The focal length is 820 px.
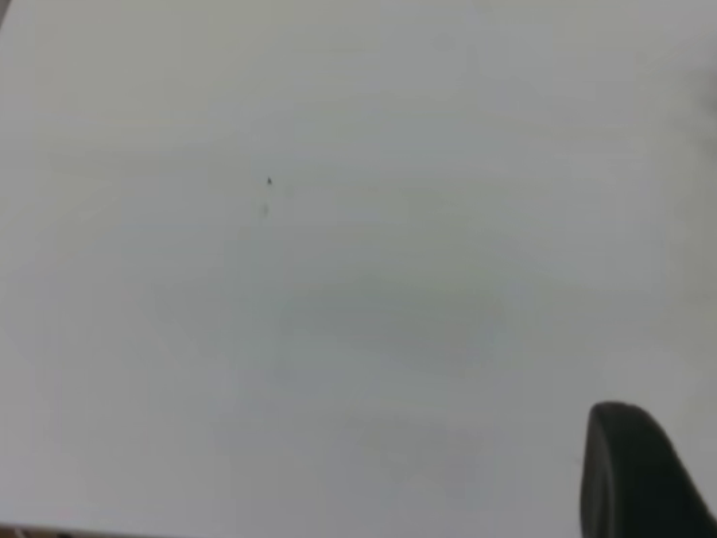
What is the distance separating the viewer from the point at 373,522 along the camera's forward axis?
1.521 feet

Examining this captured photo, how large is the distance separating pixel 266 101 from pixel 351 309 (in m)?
0.179

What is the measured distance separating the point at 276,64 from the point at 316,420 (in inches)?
10.93

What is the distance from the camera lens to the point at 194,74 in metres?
0.617

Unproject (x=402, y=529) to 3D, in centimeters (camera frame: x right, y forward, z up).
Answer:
(2.5, 46.2, -14.6)

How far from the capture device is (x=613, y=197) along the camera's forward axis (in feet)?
1.844

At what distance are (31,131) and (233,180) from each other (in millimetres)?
149

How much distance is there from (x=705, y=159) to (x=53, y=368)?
454mm

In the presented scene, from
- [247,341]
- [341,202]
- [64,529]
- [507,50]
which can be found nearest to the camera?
[64,529]

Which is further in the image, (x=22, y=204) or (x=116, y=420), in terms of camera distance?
(x=22, y=204)

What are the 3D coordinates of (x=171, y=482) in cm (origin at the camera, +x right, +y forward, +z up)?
(-10.6, 47.7, -12.2)

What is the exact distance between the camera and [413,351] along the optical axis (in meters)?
0.511

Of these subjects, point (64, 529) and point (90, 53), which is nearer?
point (64, 529)

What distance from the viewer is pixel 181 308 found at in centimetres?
52.8

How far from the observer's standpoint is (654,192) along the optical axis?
563mm

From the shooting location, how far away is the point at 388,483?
1.554ft

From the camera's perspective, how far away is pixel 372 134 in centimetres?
59.0

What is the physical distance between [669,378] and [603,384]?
41 millimetres

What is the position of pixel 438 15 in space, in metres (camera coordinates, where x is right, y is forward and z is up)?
(0.062, 0.642, 0.197)

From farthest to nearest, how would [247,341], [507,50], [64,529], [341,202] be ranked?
1. [507,50]
2. [341,202]
3. [247,341]
4. [64,529]

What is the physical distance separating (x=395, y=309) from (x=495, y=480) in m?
0.122

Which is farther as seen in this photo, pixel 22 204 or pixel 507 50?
pixel 507 50

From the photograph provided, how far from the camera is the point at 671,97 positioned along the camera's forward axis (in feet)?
1.973
